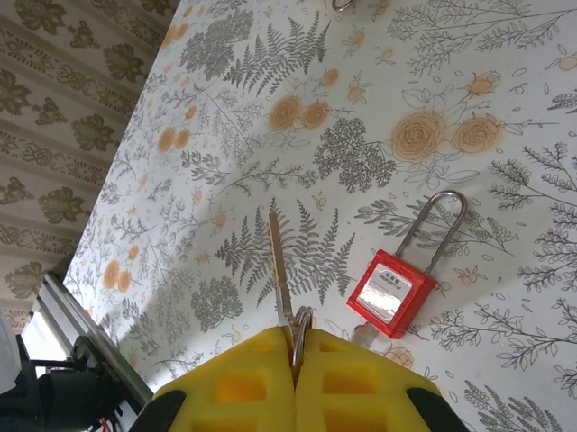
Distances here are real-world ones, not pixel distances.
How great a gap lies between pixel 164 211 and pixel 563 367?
412 mm

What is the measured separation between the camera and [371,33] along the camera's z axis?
321 millimetres

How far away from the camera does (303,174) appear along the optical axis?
0.324 metres

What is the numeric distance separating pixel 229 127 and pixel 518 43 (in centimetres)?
28.8

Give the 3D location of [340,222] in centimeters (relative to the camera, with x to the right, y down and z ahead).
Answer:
(4.0, 0.6, 28.6)

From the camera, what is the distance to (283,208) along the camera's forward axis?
32.7cm

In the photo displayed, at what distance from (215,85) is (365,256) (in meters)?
0.321

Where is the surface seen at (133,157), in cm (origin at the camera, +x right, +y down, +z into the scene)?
(-24.4, -9.0, 54.3)

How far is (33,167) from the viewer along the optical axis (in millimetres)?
579

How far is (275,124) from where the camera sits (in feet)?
1.199

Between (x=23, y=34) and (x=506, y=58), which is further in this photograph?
(x=23, y=34)

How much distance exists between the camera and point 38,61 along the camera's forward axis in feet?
1.810

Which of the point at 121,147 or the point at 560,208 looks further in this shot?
the point at 121,147

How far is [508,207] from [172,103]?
461 mm

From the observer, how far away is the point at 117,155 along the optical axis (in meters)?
0.583

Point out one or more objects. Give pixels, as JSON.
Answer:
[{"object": "key", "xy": [278, 265]}]

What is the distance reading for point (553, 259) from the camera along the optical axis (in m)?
0.195

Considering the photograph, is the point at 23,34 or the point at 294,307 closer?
the point at 294,307
